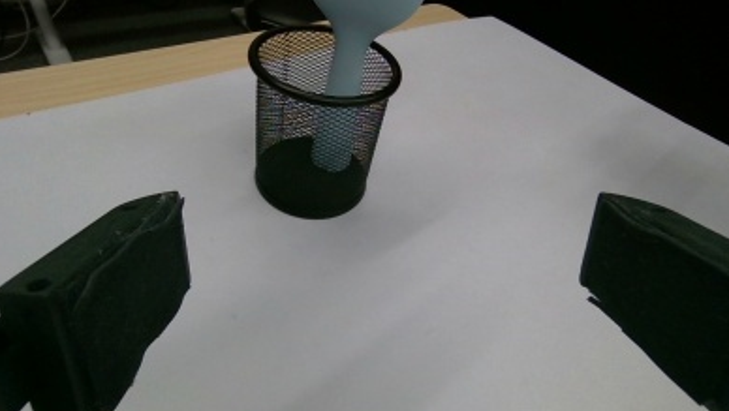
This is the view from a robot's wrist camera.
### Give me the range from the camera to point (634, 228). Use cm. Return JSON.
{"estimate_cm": 8}

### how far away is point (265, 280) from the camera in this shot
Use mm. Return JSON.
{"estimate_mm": 245}

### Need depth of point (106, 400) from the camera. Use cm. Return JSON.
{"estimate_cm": 6}

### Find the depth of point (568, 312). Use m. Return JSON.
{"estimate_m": 0.27}

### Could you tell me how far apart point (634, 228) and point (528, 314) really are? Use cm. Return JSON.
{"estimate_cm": 21}

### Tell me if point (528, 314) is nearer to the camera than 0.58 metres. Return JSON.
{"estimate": true}

